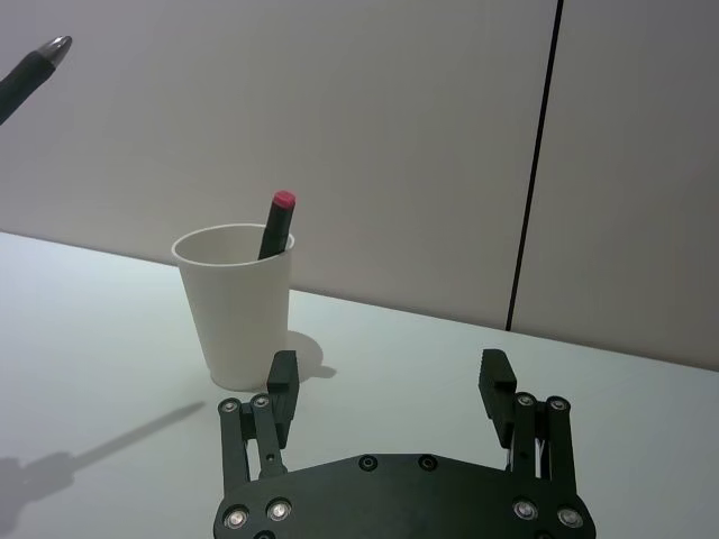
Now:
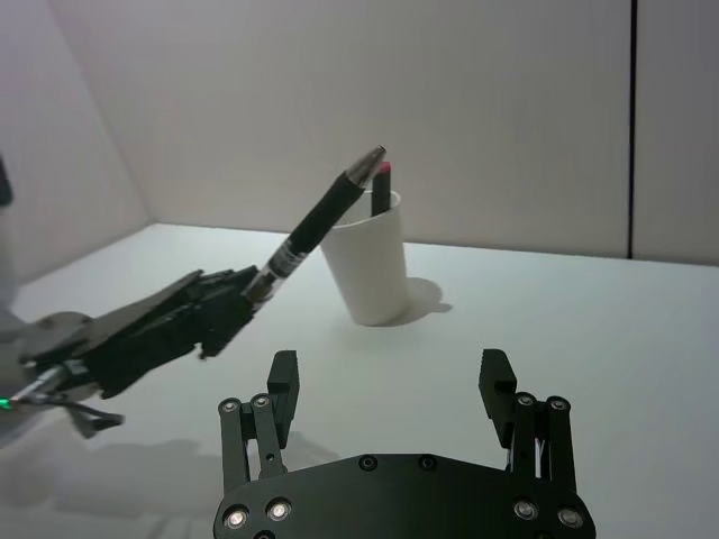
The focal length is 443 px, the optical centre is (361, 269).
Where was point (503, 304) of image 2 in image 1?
[392, 371]
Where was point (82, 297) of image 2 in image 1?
out of view
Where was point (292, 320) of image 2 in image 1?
[125, 372]
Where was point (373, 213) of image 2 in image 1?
[262, 255]
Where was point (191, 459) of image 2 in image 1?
out of view
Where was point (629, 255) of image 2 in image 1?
[507, 327]
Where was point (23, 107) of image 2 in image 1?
out of view
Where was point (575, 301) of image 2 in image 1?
[465, 373]
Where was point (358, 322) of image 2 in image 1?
[219, 382]
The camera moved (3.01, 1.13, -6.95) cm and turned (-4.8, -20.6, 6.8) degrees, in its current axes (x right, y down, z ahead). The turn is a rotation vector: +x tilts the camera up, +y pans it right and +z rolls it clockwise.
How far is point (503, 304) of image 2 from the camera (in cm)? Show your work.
Match in image 1: (392, 371)
Lens distortion: small
Corrected for the turn = (392, 371) rotated by (4.8, 20.6, -6.8) degrees = (573, 326)
Parallax in x = 573 − 503 = 70 px
Pixels from centre = 573 − 361 = 212 px
Depth = (focal length × move right − pixels from centre × move ahead) ÷ parallax = (443 × 3.01 − 212 × (-6.95)) ÷ 70 = (1333.43 − (-1473.4)) ÷ 70 = 2806.83 ÷ 70 = 40.1 cm
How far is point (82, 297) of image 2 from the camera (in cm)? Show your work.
Match in image 1: out of view, so can't triangulate
Depth ≈ 72.5 cm
